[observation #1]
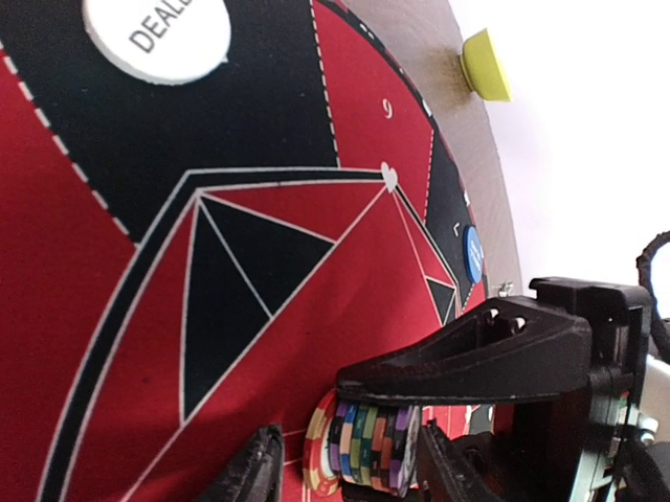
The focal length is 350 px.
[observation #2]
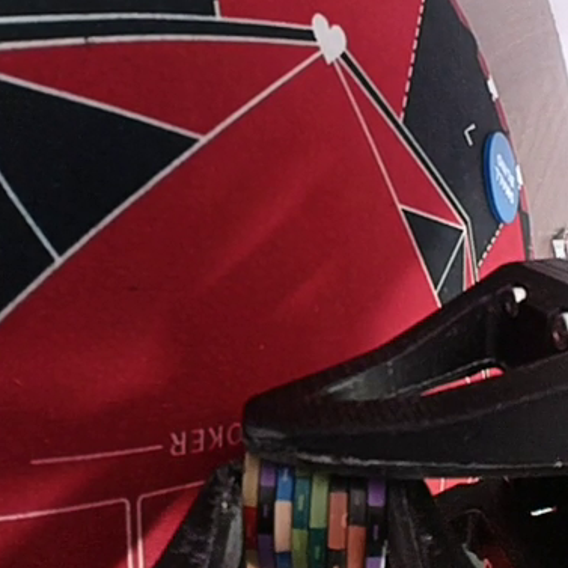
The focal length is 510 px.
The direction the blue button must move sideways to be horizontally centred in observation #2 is left.
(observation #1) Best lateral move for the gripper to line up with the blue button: right.
